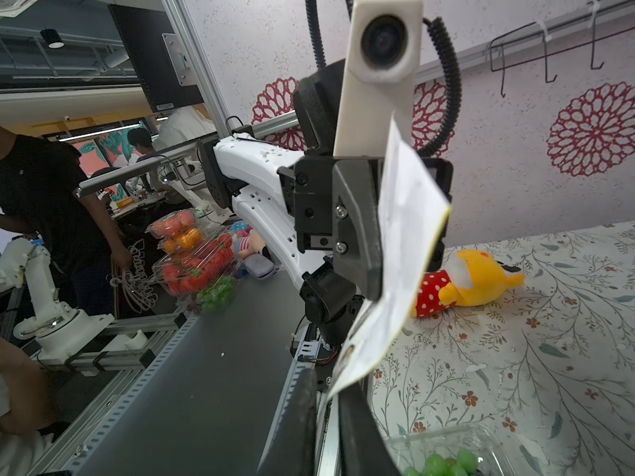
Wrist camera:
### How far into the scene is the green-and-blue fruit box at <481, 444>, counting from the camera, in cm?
Its depth is about 30.3 cm.

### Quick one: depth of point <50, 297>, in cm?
74.8 cm from the camera.

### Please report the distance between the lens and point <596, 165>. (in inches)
21.5 in from the camera.

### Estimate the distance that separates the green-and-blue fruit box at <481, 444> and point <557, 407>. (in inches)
About 4.1 in apart.

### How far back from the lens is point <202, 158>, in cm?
Looks like 44.3 cm.

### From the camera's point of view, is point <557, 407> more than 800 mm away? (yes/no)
No

